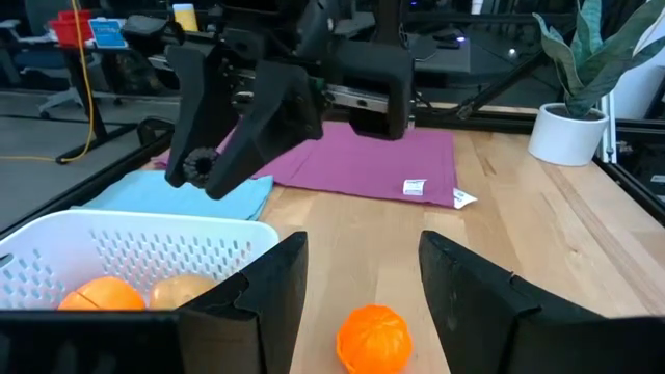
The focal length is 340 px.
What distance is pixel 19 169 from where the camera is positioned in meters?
2.340

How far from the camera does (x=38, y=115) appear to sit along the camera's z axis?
10.749 ft

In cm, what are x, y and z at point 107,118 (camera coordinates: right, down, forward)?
(-214.2, -67.2, 312.5)

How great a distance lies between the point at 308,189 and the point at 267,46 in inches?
11.19

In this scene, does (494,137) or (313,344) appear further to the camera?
(494,137)

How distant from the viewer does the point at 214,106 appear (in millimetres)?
199

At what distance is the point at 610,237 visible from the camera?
0.380 metres

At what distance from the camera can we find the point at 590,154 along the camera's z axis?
0.527m

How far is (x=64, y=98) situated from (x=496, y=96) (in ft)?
13.686

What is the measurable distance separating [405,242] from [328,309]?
12.3 centimetres

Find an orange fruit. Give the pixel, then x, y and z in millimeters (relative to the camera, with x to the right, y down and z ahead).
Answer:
[375, 338], at (27, 101, 229)

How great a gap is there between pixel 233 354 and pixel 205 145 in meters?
0.167

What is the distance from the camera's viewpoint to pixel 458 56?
1.015 metres

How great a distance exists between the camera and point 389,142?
601mm

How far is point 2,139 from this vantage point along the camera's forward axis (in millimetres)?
2784

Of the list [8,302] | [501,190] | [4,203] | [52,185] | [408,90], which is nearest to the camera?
[408,90]

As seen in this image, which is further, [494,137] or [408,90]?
[494,137]

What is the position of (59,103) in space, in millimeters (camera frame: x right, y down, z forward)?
(-2788, -881, 3357)
